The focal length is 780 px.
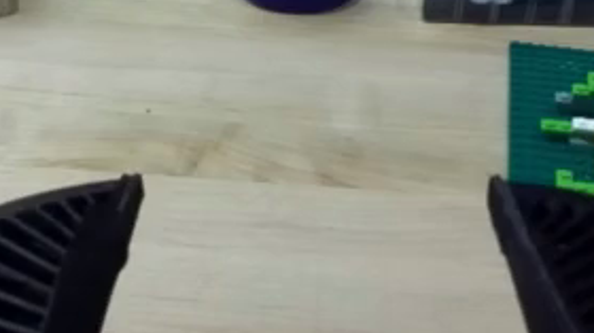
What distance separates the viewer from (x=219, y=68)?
18.78 inches

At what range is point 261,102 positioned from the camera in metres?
0.45

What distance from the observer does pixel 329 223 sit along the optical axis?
0.39 metres

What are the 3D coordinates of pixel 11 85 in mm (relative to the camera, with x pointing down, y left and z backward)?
(-48, 170, -463)

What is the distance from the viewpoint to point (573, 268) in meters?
0.14

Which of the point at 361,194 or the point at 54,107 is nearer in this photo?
the point at 361,194

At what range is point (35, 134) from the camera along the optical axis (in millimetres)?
433

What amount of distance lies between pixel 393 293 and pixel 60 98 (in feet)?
0.75

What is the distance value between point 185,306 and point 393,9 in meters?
0.27

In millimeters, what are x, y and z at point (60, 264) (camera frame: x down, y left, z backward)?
(18, 44, -148)

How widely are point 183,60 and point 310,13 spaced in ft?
0.32

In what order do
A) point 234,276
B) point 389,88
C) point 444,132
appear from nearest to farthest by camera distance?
1. point 234,276
2. point 444,132
3. point 389,88

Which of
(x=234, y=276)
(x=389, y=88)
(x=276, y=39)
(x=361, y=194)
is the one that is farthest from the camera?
(x=276, y=39)

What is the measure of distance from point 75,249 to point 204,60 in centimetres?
34.2

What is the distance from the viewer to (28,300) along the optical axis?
0.459ft

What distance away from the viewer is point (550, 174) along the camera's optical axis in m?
0.40

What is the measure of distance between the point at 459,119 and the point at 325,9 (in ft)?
0.44

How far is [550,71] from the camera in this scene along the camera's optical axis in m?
0.47

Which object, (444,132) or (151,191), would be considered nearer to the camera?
(151,191)

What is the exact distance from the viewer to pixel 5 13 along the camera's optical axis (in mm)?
518

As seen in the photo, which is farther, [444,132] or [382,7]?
[382,7]

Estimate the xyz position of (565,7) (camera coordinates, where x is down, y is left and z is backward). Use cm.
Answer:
(-10.5, -17.7, -50.3)

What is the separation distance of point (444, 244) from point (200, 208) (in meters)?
0.12
